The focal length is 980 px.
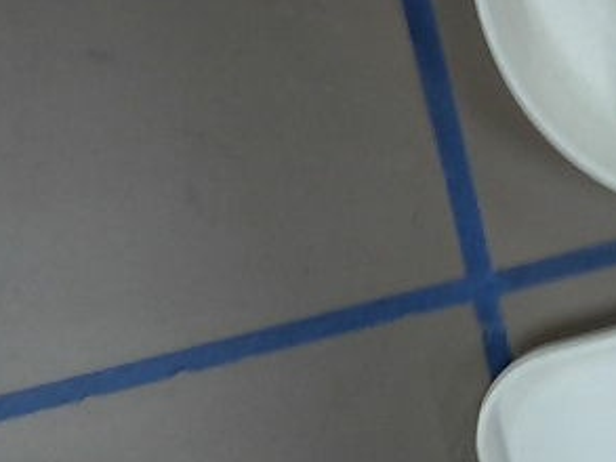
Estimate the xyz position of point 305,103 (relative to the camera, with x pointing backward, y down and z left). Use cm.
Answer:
(-33.9, -4.4, 0.1)

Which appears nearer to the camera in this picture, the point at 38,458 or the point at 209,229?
the point at 209,229

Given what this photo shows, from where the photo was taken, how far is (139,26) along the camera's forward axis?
1.089 ft

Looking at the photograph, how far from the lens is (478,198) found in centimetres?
34.7

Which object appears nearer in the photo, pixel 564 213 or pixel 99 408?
pixel 564 213

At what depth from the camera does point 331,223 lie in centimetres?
35.1

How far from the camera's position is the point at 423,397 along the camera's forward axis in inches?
14.58

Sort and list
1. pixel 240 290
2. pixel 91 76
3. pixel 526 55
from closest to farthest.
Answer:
pixel 526 55, pixel 91 76, pixel 240 290

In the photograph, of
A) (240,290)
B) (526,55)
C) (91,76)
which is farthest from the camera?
(240,290)

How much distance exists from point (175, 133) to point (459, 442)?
159mm

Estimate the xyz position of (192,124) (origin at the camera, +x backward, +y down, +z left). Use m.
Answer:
(-0.341, -0.037, 0.040)

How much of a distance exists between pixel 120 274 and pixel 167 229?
0.94 inches

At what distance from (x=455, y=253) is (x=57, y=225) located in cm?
14.2

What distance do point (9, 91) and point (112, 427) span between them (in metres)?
0.130

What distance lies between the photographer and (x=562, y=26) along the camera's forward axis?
0.323 m

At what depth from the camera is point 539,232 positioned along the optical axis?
35.1 cm

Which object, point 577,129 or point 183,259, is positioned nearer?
point 577,129

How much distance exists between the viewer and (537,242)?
13.85 inches

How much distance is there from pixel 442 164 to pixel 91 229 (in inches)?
4.98

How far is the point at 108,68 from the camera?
13.23 inches

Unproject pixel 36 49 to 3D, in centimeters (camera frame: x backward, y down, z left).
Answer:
(-33.5, -6.1, 9.1)

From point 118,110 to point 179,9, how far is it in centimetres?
4.1

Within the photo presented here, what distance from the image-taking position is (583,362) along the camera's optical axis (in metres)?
0.363
